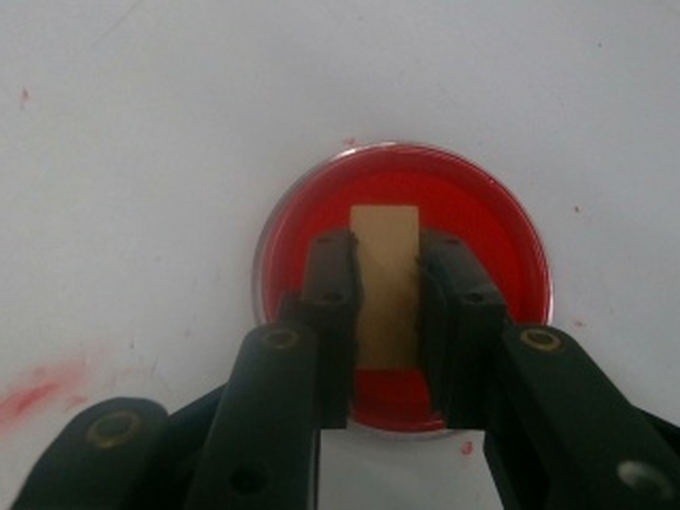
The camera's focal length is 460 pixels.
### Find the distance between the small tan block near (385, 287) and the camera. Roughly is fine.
The small tan block near (385, 287) sits about 4 inches away.

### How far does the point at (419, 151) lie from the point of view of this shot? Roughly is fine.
That's 5 inches.

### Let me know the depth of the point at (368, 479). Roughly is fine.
I'd say 5 inches.

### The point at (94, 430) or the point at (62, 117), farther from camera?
Probably the point at (62, 117).

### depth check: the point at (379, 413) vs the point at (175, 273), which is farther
The point at (175, 273) is more distant.

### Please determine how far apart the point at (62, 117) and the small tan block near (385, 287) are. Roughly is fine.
approx 4 inches

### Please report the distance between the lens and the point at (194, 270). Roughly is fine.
Close to 5 inches.

